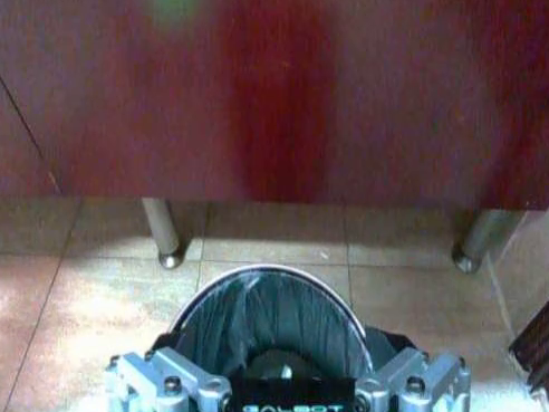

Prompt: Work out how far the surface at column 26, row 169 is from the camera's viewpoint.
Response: 541 mm

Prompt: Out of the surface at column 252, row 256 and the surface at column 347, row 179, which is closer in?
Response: The surface at column 347, row 179

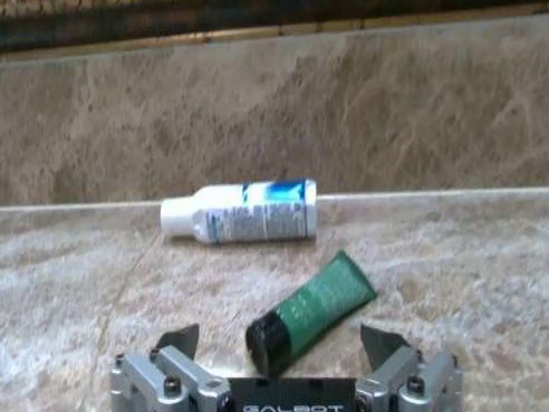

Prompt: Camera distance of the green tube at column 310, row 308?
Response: 225 mm

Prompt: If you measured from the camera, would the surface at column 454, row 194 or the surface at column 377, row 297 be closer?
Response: The surface at column 377, row 297

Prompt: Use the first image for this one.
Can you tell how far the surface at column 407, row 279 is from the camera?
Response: 703 mm

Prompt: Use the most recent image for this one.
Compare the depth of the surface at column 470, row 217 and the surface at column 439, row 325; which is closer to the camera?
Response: The surface at column 439, row 325

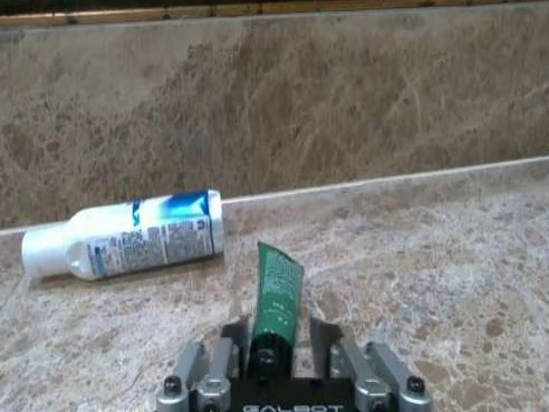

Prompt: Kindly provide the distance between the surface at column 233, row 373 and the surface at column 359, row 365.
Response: 53 mm

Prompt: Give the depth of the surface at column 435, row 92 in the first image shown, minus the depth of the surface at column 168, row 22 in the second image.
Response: 100 mm

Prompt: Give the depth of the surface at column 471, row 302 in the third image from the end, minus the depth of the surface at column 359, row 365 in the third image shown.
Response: 533 mm

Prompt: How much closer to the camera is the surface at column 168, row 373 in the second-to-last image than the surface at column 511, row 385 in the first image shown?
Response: 464 mm

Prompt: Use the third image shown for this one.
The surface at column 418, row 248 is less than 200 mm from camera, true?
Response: No

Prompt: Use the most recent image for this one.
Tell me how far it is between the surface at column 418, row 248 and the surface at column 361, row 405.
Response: 191 mm

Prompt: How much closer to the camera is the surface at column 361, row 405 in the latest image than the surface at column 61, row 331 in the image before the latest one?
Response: 128 mm

